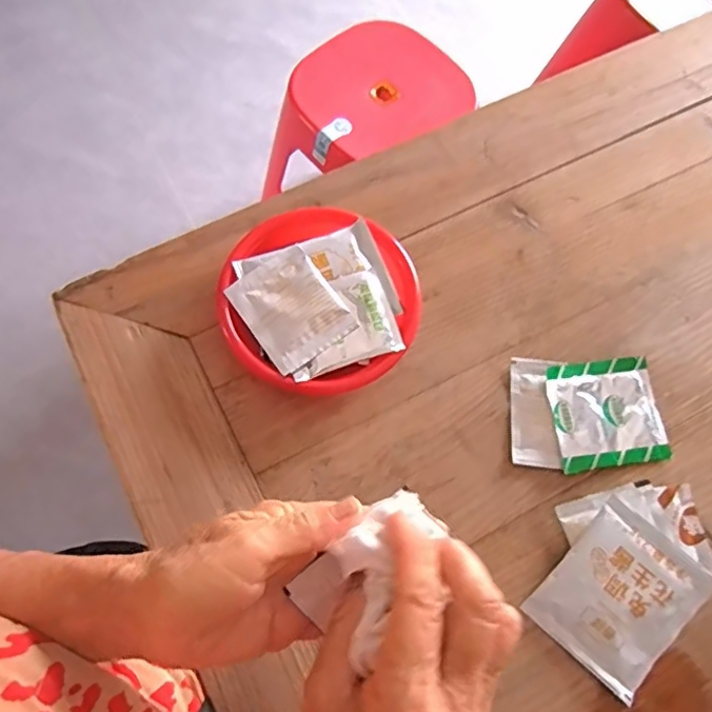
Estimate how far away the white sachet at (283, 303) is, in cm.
42.7
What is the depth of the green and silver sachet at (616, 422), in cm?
41.9
